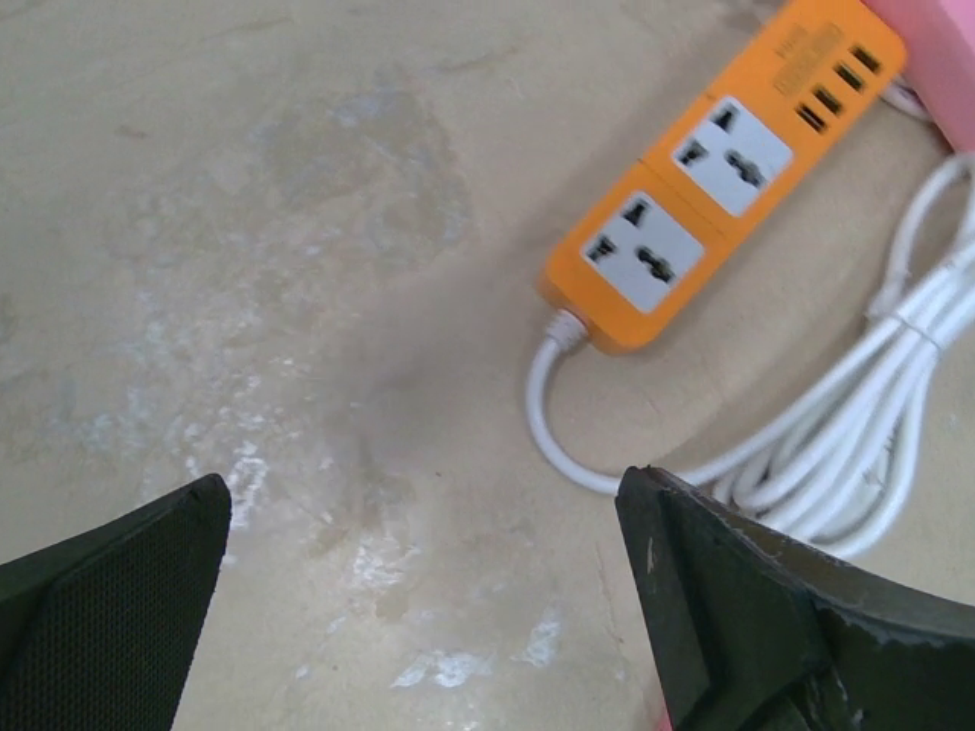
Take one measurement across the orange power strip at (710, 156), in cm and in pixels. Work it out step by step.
Actual size ≈ 4.8 cm
Opposite edges: (675, 123), (769, 212)
Size in the image = sqrt((769 - 675)^2 + (212 - 123)^2) = 129 px
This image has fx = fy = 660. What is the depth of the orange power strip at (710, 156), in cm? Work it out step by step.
Distance = focal length * actual size / size in the image = 660 * 4.8 / 129 = 24.6 cm
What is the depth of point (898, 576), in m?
0.27
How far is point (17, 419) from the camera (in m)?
0.26
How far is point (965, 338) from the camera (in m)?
0.27
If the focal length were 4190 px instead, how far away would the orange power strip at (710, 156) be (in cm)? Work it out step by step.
Distance = focal length * actual size / size in the image = 4190 * 4.8 / 129 = 155.9 cm
